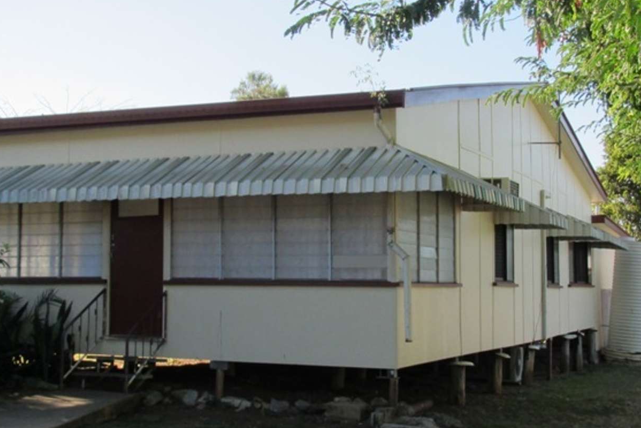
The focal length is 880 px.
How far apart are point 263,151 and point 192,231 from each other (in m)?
1.44

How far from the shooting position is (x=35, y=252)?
1280cm

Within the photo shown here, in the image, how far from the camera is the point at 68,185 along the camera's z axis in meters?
11.7

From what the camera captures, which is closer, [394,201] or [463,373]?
[394,201]

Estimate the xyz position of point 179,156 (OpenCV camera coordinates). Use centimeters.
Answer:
(-191, -78, 1194)

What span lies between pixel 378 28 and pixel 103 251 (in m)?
5.29

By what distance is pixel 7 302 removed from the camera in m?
12.2

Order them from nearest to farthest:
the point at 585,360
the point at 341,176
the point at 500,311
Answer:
the point at 341,176 < the point at 500,311 < the point at 585,360

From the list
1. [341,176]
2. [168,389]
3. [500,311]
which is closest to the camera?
[341,176]

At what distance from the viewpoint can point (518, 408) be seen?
498 inches

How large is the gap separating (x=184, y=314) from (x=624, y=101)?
610cm

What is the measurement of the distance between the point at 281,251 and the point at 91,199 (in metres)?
2.54

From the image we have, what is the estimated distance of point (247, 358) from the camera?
36.2ft

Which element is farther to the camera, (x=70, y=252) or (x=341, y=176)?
(x=70, y=252)

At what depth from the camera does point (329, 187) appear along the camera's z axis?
9.87m

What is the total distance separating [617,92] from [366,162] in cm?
311

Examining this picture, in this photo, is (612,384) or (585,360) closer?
(612,384)

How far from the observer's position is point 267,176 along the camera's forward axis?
10433 mm

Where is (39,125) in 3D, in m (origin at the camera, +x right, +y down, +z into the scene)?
(-4.05, -1.27, 12.75)

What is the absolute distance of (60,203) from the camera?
41.5 feet

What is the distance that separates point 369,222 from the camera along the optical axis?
10.6 meters

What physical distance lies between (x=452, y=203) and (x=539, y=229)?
4.75 m

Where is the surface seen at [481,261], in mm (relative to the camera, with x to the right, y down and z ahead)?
(2471, 734, 13348)
